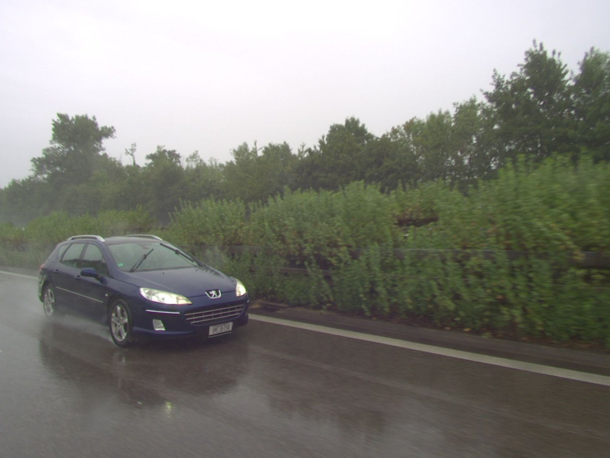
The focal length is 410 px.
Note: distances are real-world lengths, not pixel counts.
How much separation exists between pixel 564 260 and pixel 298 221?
14.9 ft

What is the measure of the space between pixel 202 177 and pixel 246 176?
1332 centimetres

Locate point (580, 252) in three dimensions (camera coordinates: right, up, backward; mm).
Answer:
(3302, -275, -5088)

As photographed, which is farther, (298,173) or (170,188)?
(170,188)

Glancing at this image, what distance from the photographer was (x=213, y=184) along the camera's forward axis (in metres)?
49.7

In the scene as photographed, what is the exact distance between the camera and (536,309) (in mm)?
5586

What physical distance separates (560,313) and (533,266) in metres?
0.63

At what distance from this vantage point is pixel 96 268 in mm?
7038

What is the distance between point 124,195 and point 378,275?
198 ft

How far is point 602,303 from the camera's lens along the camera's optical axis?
5018 millimetres

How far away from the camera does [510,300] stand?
567cm

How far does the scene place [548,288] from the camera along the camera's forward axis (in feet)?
17.5

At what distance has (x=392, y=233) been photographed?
7.39 metres

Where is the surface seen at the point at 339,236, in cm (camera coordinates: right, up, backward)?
(65, -14, -795)

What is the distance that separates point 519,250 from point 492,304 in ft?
2.60

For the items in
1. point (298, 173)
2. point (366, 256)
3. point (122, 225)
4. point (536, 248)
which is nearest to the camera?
point (536, 248)

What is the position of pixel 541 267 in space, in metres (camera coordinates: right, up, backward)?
(3.18, -0.51, -5.69)

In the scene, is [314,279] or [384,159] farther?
[384,159]

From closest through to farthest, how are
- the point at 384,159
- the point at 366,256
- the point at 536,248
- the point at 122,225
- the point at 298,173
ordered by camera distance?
the point at 536,248 < the point at 366,256 < the point at 122,225 < the point at 384,159 < the point at 298,173

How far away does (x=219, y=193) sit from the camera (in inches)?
1918

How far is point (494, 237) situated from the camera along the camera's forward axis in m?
5.84

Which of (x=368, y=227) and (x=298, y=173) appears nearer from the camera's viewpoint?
(x=368, y=227)

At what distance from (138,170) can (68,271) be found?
53600 mm
